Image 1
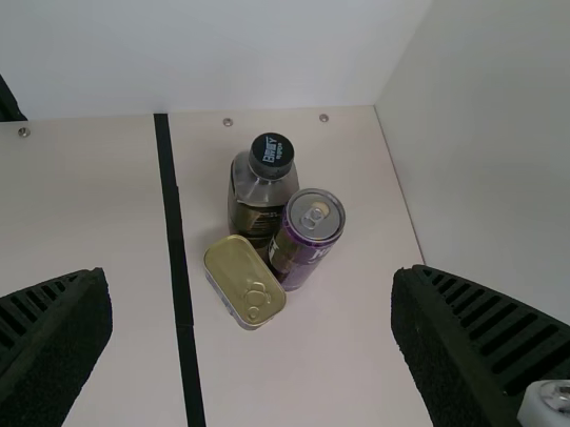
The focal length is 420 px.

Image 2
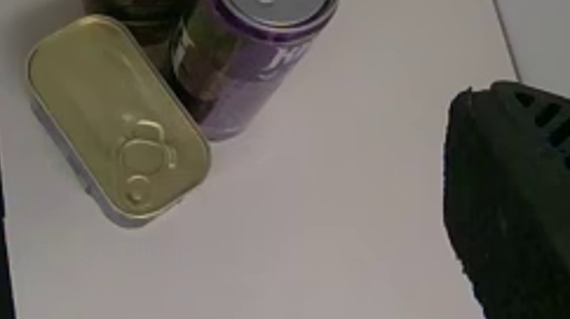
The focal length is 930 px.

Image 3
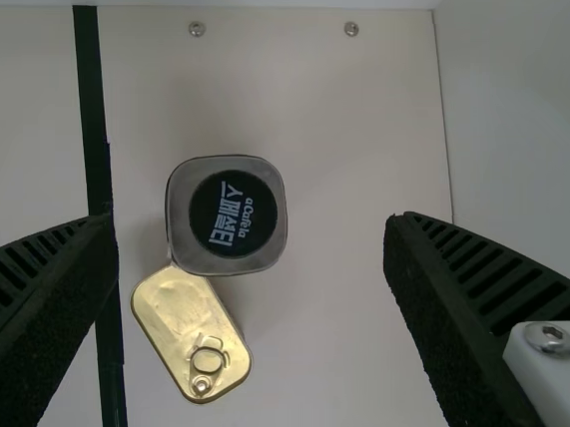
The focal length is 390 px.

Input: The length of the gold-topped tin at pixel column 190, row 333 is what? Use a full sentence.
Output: Tip to tip, the gold-topped tin at pixel column 190, row 333 measures about 0.098 m.
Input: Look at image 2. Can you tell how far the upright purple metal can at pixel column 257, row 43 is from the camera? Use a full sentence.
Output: The photo places the upright purple metal can at pixel column 257, row 43 at a depth of 0.369 m.
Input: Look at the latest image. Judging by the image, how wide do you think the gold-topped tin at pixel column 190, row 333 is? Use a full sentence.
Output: Measured across, the gold-topped tin at pixel column 190, row 333 comes to 0.054 m.
